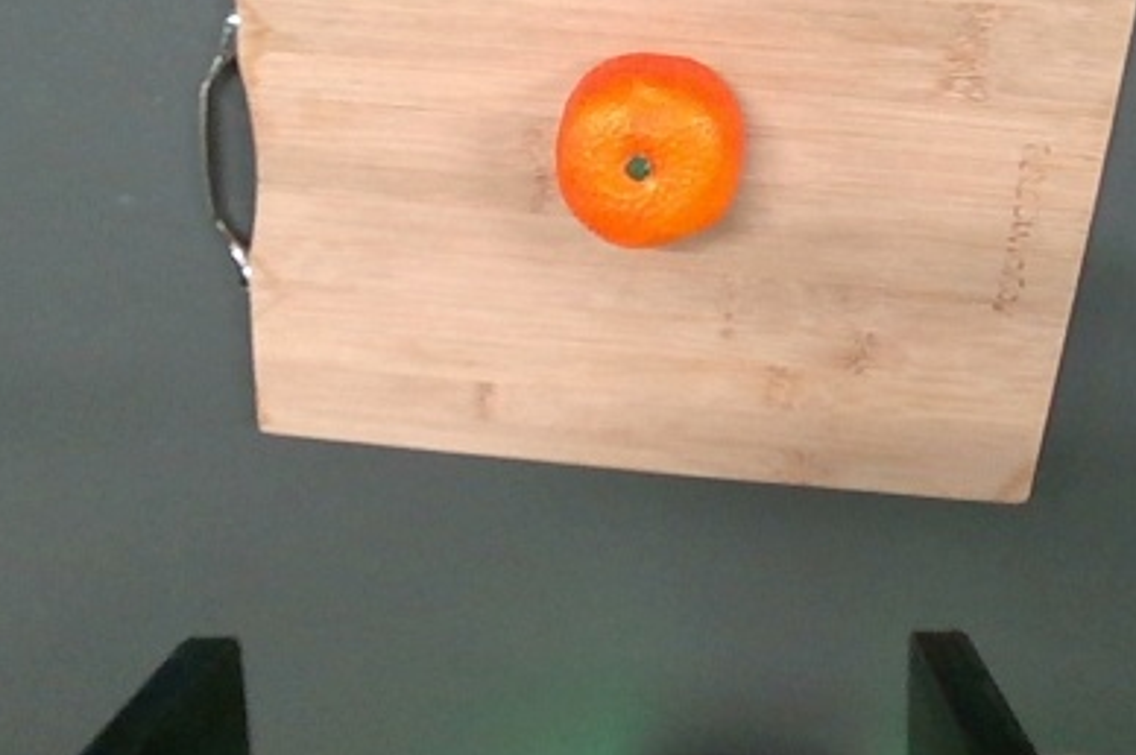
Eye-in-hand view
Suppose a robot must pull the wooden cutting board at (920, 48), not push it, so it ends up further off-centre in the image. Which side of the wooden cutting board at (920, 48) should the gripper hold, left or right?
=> Right
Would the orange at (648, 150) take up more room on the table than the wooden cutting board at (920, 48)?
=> No
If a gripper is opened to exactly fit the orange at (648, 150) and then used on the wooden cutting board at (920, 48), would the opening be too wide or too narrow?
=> Too narrow
